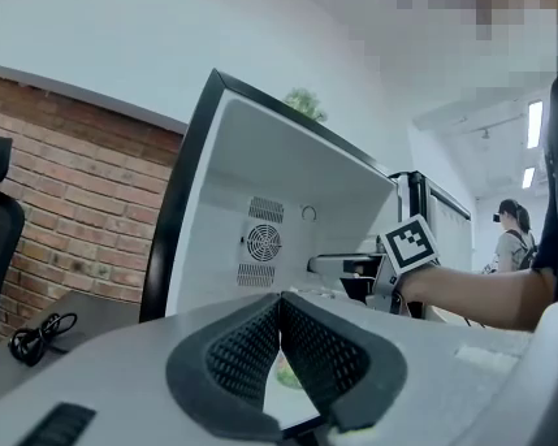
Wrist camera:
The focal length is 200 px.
- Distance from camera: which is greater, the spot at (148,282) or the spot at (216,163)? Reply in plain English.
- I think the spot at (216,163).
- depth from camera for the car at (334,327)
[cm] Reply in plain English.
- I can't find the car in this picture.
- Given 60 centimeters, is the fridge at (230,190) nearer the camera than that? Answer yes or no.
- Yes.
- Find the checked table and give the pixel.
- I don't see the checked table anywhere in the frame.
- What's the depth to the spot at (327,181)? [cm] Reply in plain English.
- I'd say 38.4 centimeters.
